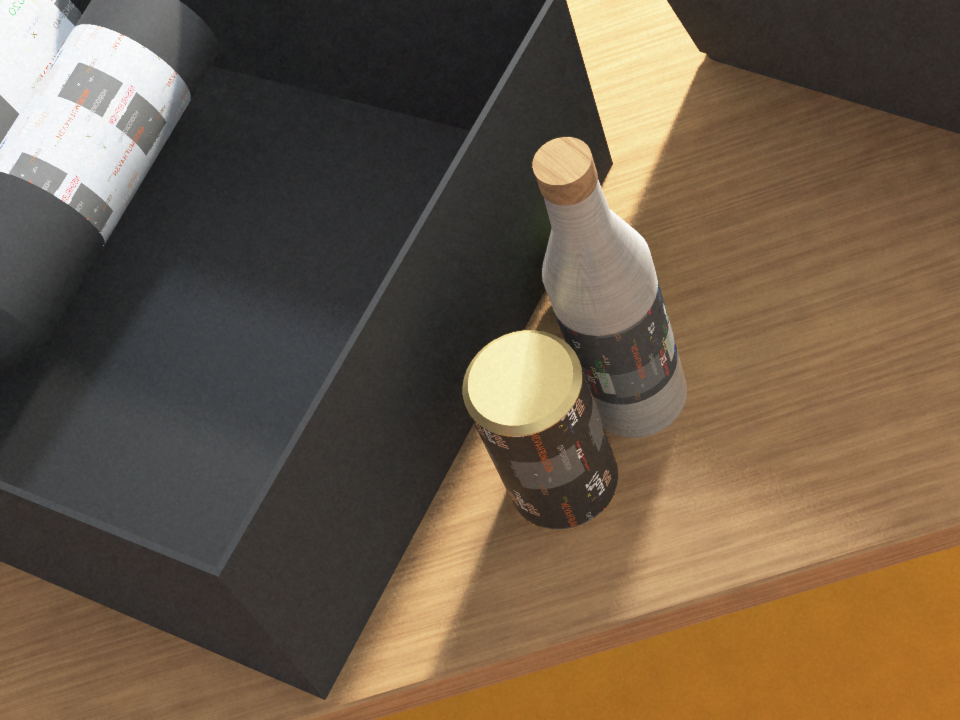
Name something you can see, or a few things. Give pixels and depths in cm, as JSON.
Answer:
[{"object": "bottle", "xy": [607, 297], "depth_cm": 92.2}]

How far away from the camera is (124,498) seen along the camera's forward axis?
1104 mm

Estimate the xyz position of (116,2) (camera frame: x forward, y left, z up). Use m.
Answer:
(1.125, 0.234, 0.230)

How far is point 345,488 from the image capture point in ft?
3.12

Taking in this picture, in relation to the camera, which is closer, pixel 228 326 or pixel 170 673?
pixel 170 673

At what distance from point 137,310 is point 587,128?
12.99 inches

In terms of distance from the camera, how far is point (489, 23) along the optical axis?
3.524 ft

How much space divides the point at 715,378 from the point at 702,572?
0.13 m

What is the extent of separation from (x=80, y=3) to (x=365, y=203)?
29.5 cm

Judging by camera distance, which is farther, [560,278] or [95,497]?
[95,497]

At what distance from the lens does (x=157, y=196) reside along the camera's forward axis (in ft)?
4.04

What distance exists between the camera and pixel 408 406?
99.0cm

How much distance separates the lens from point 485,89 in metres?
1.14

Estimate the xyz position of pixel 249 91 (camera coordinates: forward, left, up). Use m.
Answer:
(1.265, 0.167, 0.194)

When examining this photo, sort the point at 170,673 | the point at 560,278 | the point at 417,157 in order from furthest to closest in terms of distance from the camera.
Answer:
1. the point at 417,157
2. the point at 170,673
3. the point at 560,278

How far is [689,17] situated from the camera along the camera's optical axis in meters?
1.12

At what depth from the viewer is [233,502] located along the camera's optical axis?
1.08 meters

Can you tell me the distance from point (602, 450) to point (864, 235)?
0.23m
